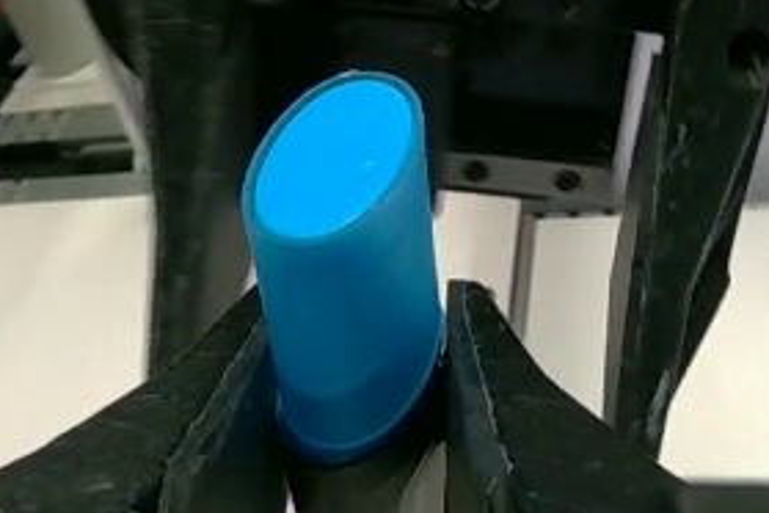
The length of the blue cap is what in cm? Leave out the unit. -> 3.9
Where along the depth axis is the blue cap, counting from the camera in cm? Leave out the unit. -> 10.0
